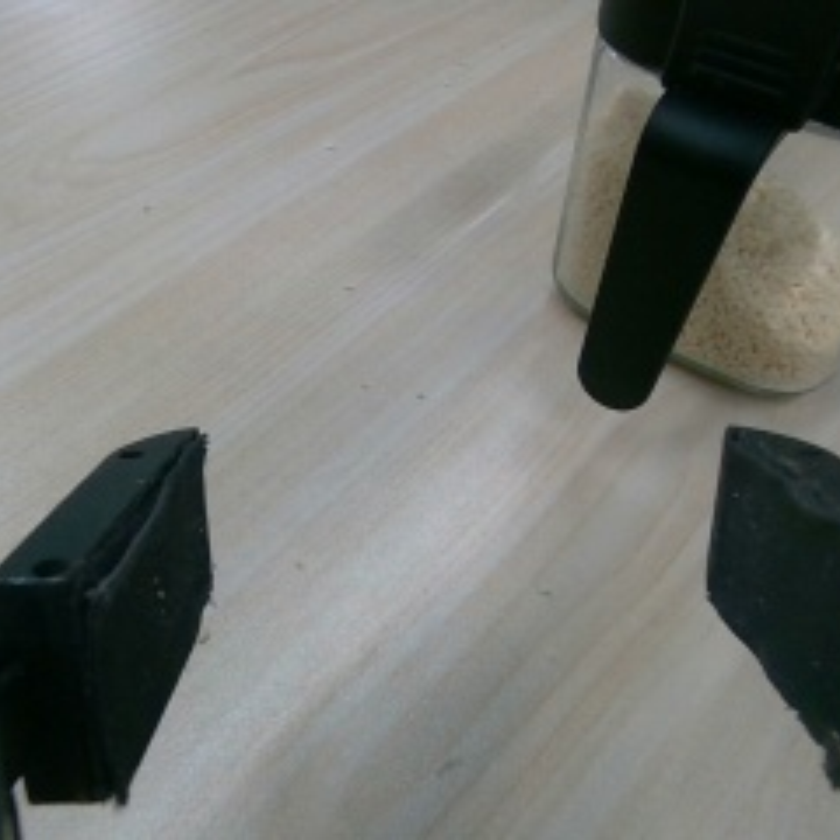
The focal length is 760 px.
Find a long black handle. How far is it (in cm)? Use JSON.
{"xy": [708, 141], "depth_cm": 11.6}
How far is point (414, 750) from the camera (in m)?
0.131
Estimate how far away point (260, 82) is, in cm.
26.8
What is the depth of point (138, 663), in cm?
7.5
